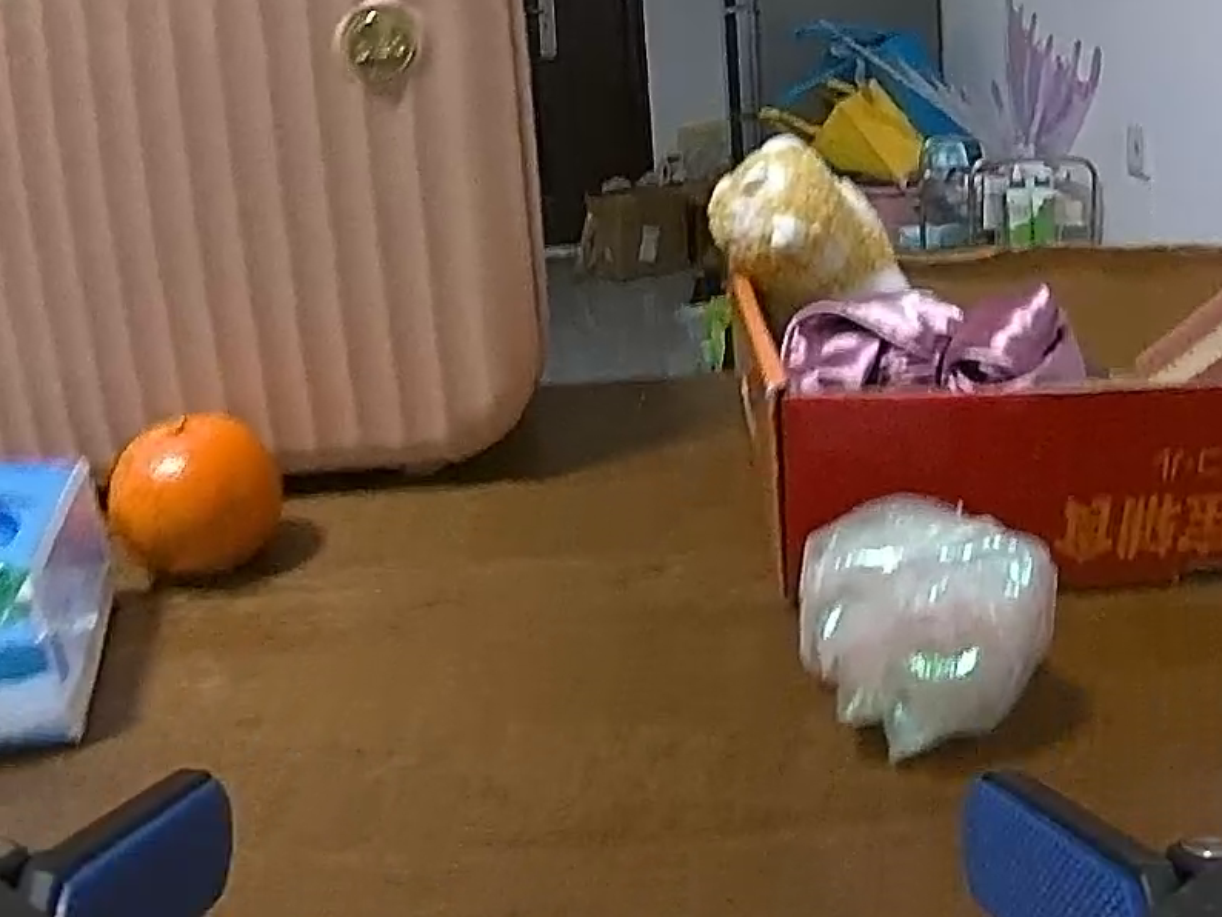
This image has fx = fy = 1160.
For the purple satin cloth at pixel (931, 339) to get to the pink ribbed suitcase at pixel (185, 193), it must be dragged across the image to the left.
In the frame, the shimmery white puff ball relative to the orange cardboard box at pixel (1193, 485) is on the left.
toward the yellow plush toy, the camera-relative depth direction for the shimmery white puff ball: farther
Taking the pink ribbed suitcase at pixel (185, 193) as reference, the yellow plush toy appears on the right side in the photo.
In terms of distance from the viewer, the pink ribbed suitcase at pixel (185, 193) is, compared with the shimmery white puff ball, farther.
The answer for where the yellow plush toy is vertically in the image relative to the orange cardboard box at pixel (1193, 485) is up.
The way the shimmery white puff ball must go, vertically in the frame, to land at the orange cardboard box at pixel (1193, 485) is up.
